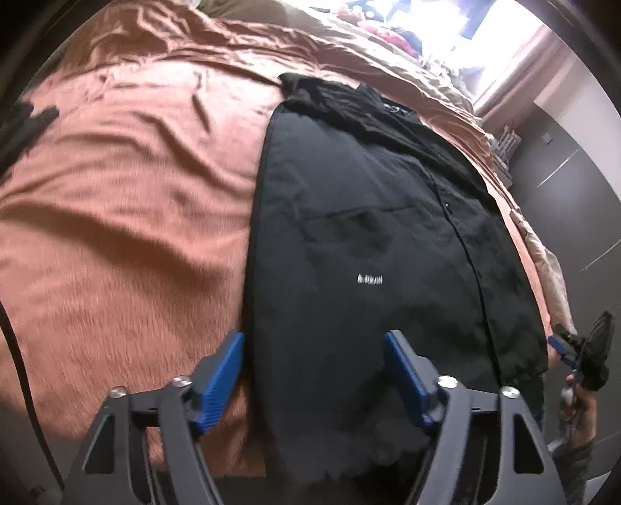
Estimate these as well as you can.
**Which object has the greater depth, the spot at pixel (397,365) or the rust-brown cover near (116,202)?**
the rust-brown cover near (116,202)

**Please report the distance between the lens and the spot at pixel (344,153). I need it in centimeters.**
23.9 centimeters

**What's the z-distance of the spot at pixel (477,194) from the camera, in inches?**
15.0 inches

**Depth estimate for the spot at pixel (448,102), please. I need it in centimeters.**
77.6 centimeters

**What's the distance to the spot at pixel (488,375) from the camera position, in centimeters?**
15.4 centimeters

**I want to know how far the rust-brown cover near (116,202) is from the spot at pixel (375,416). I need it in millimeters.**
214 millimeters

